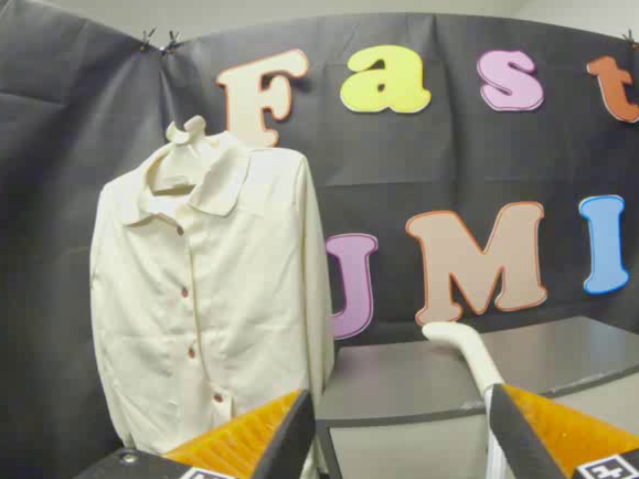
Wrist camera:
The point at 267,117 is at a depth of 0.912 meters.
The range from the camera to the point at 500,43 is 0.790 meters.
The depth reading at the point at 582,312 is 0.741 meters.
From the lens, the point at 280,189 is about 0.502 meters away.
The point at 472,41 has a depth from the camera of 0.806 meters.
